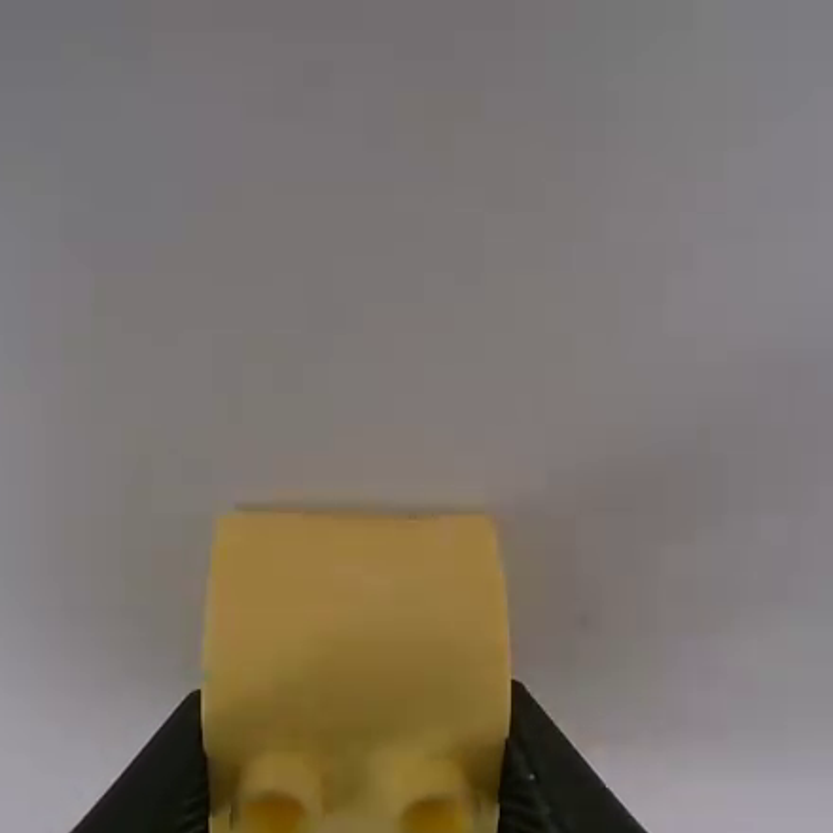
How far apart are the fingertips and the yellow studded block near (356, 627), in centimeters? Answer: 2.5 centimeters
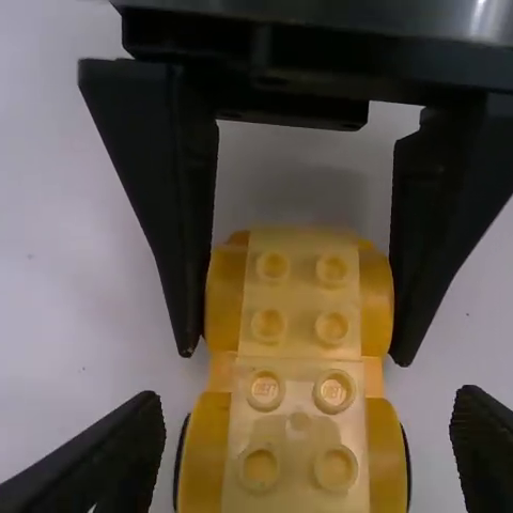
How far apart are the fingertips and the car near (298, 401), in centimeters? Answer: 0.5 centimeters
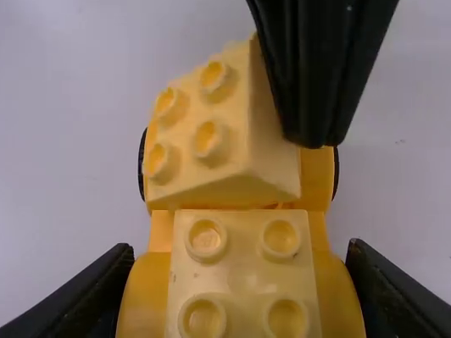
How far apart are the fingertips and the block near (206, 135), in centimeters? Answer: 4.4 centimeters
